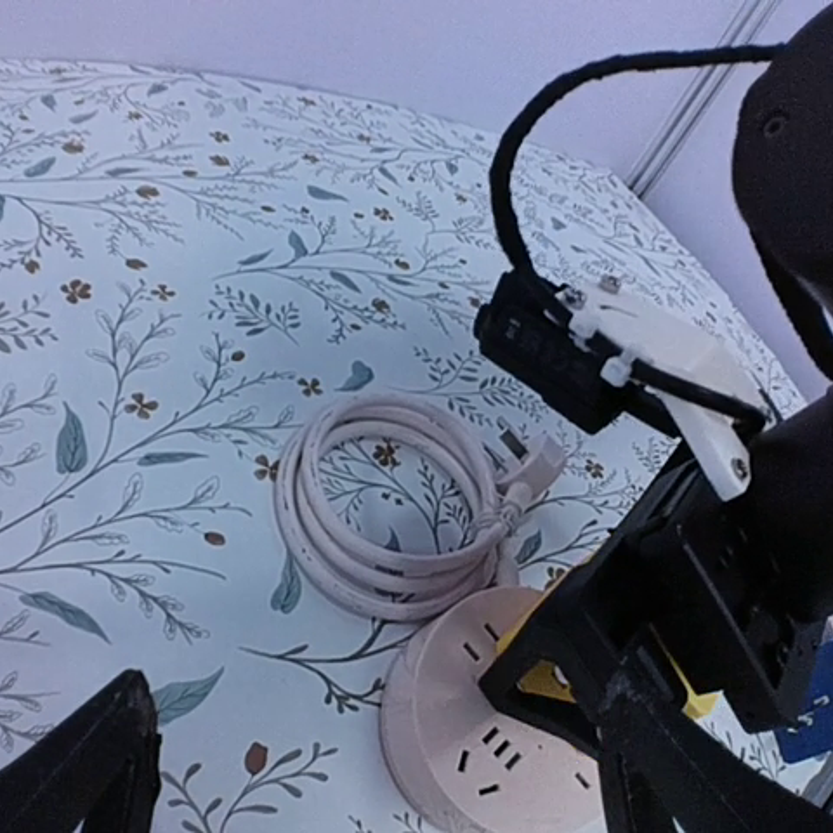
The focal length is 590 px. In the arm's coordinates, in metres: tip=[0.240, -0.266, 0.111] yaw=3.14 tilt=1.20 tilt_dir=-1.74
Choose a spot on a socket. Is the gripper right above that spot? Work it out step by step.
Socket: pixel (476, 771)
Spot straight below the gripper: (250, 770)
Offset right in the picture ≈ 0.069 m
Offset up in the picture ≈ 0.000 m
Picture right, in the arm's axes = (cos(yaw), sin(yaw)) = (cos(3.14), sin(3.14)) = (-1.000, 0.002)
Picture up, in the arm's axes = (-sin(yaw), cos(yaw)) = (-0.002, -1.000)
Move = offset right × picture right + offset up × picture up = 0.069 × (-1.000, 0.002) + 0.000 × (-0.002, -1.000) = (-0.069, 0.000) m
Target = tip + move = (0.240, -0.266) + (-0.069, 0.000) = (0.171, -0.266) m
Length of the move = √((-0.069)² + 0.000²) = 0.069 m
Lined up (within 0.02 m)? 0.069 ≥ 0.02, so no
